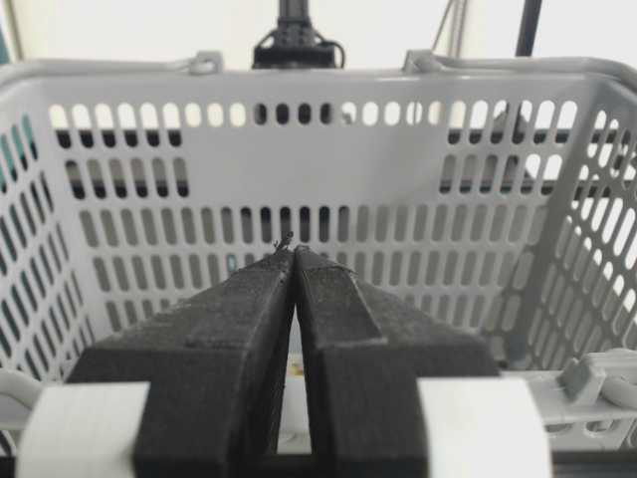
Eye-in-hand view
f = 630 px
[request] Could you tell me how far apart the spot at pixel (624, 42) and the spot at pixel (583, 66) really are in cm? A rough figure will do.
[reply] 111 cm
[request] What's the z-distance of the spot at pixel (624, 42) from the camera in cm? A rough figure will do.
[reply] 136 cm
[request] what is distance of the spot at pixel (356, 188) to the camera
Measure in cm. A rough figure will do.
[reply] 48 cm
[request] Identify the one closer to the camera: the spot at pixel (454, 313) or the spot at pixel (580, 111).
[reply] The spot at pixel (580, 111)
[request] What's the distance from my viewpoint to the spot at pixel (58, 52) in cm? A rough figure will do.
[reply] 126 cm
